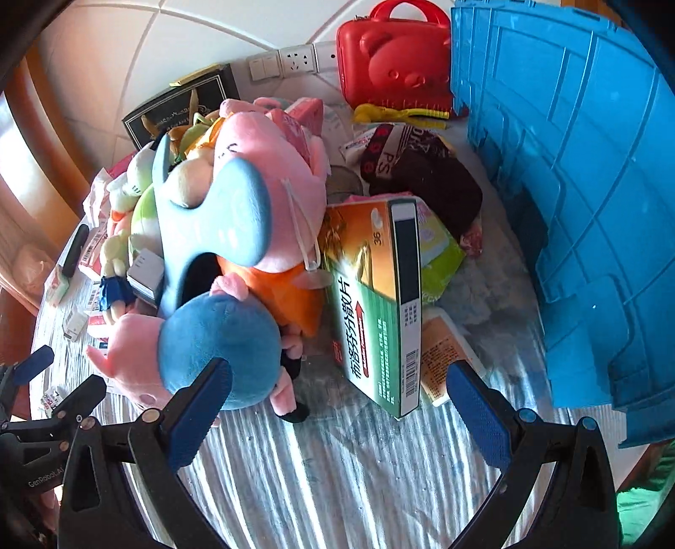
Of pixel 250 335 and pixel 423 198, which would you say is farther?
pixel 423 198

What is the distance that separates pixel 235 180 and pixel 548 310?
11.51 inches

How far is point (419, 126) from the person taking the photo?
0.422m

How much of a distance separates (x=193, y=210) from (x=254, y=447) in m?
0.207

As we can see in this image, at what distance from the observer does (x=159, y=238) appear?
213 mm

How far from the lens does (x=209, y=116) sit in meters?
0.374

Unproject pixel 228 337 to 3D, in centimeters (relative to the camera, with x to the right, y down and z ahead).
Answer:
(-7.1, 3.4, 15.9)

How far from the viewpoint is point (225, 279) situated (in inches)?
6.68

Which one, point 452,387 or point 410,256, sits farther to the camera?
point 410,256

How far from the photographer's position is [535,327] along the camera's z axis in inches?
8.66

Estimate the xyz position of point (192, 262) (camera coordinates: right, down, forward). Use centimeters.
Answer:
(-11.7, -1.9, 18.8)

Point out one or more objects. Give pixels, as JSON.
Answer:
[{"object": "blue bin", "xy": [591, 210]}]

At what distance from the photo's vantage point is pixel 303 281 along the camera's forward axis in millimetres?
178

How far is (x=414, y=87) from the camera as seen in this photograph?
373 millimetres

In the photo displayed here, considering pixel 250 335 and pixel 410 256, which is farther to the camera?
pixel 250 335

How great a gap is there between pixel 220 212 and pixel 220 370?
7.6 cm

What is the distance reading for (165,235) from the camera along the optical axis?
0.642 feet
